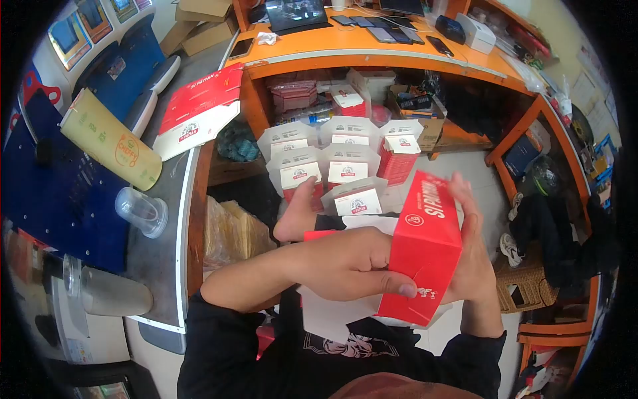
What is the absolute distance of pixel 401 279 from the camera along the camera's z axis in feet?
0.526

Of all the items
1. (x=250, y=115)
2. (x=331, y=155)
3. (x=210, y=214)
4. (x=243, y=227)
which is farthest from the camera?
(x=331, y=155)

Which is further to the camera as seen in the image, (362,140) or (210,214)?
(362,140)

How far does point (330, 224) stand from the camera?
0.572 meters

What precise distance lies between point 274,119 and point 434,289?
4.485 feet

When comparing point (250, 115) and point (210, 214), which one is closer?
point (210, 214)

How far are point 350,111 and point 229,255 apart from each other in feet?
2.468

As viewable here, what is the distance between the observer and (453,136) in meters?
1.168

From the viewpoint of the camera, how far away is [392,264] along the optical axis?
0.552 ft

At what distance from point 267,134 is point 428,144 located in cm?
90.8

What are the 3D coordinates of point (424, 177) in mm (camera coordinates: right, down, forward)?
(155, -29, 258)

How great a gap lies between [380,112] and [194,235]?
1085mm

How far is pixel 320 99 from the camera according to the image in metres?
1.292

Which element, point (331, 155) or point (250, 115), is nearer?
point (250, 115)

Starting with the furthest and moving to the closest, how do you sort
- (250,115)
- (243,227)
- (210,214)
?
(250,115) > (243,227) > (210,214)

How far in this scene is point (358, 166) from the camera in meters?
0.910

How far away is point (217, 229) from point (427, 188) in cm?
47.9

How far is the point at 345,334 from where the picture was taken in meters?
0.174

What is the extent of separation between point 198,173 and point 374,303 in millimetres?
457

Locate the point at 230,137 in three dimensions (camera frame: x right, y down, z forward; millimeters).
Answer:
(-431, -312, 958)

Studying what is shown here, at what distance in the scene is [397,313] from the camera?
180 millimetres

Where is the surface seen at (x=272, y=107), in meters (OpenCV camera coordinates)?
(-0.278, -0.594, 1.235)

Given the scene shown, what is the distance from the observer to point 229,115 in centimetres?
43.5
